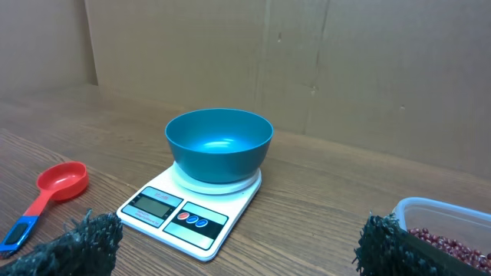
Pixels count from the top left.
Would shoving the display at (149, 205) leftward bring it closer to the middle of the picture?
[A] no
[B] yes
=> [A] no
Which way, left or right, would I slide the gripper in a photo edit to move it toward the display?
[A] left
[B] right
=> [A] left
